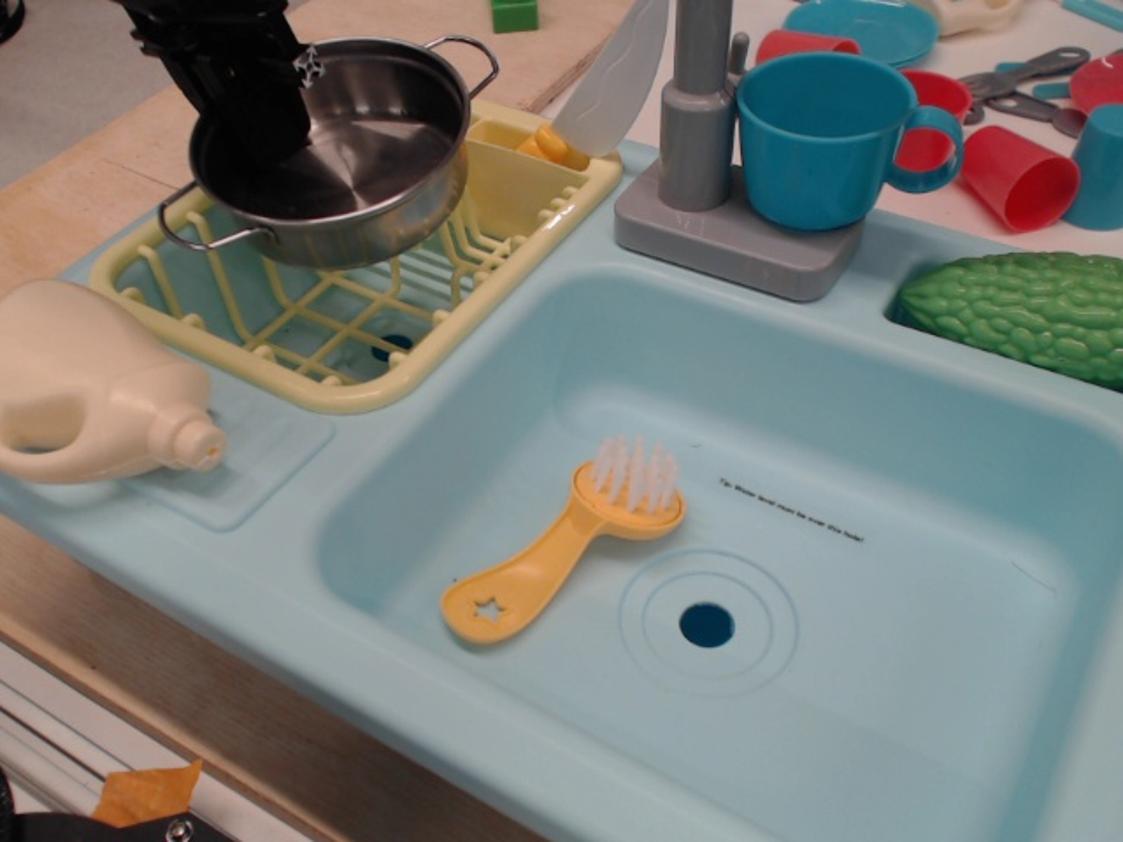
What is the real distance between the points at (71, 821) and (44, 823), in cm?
0.7
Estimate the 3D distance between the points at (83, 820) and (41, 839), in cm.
1.0
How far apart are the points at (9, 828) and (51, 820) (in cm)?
1.0
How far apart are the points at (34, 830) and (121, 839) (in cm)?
2.3
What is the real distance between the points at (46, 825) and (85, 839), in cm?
1.1
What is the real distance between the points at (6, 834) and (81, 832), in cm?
1.9
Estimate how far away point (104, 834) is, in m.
0.262
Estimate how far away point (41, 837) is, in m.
0.263
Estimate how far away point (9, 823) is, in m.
0.265
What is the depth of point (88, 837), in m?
0.262
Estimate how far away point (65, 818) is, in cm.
26.6
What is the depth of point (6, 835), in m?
0.263
